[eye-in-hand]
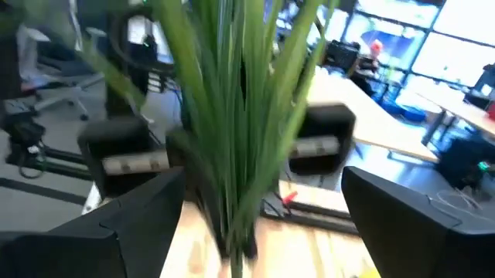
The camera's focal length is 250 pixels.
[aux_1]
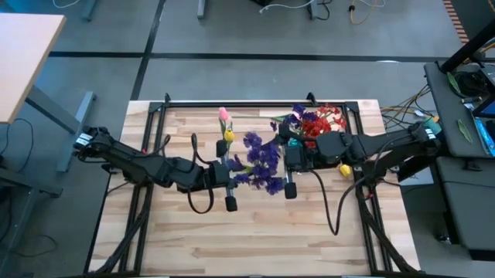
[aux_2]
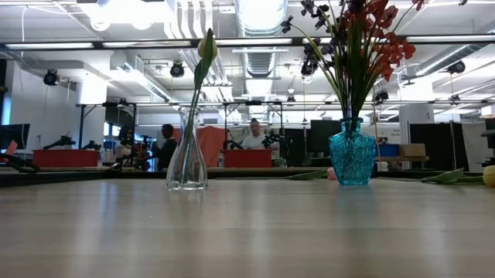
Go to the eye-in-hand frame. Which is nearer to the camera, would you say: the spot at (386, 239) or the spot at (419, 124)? The spot at (386, 239) is nearer the lens.
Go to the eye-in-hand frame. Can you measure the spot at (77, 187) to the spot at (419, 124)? They're about 4.62 metres apart.
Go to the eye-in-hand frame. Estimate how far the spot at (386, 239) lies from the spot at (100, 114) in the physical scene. Around 2.88 metres.
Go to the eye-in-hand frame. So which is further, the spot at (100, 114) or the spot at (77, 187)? Farther: the spot at (100, 114)
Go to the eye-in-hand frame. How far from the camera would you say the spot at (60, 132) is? Its depth is about 2.14 metres.
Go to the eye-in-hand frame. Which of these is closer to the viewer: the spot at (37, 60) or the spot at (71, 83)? The spot at (37, 60), by the look of it.
